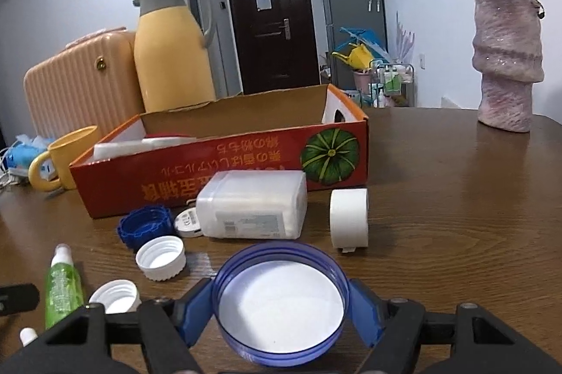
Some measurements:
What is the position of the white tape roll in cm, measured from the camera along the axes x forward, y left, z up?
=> [22.0, -4.7, -1.0]
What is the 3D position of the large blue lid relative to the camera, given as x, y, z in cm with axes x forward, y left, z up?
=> [13.7, 0.0, -4.1]
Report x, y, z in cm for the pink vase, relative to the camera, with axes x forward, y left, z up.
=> [37.8, -36.0, 23.4]
